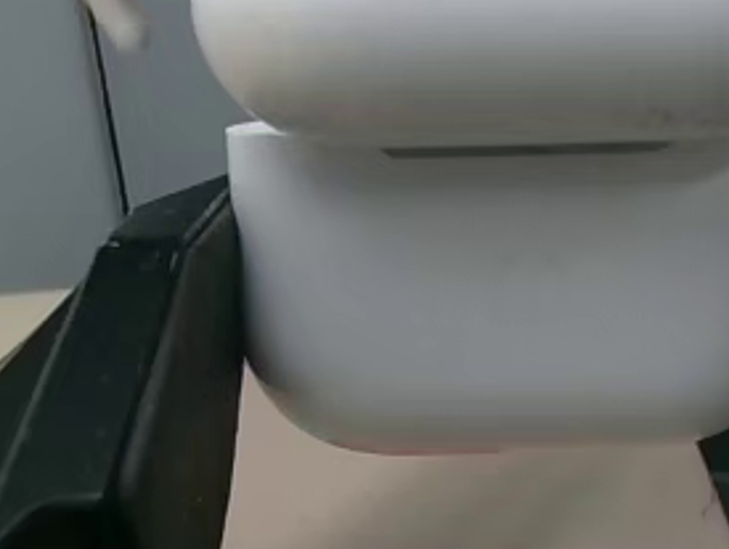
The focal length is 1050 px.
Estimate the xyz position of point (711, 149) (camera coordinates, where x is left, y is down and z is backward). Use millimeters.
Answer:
(-29, -10, -84)

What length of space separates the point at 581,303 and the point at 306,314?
2.4cm

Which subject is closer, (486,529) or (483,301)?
(483,301)

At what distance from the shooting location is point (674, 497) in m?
0.39

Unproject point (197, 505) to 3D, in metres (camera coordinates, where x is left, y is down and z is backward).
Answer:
(0.012, 0.017, -0.078)

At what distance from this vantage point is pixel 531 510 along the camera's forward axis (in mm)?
397

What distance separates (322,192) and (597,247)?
24mm

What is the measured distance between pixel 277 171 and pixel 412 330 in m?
0.02

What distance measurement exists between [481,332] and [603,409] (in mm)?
12

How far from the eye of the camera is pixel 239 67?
0.253 ft

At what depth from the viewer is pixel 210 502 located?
83 mm

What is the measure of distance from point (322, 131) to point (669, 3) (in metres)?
0.03

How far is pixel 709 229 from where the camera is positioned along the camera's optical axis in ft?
0.28

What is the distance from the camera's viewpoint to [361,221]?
0.09 meters

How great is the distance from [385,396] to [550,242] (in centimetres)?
1.9

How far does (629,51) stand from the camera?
0.07 metres

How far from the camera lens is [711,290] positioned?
0.09 metres

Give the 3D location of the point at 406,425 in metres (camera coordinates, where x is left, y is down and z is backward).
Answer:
(-0.004, 0.013, -0.092)

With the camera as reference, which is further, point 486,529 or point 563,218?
point 486,529

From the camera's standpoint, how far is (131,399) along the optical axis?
0.218ft
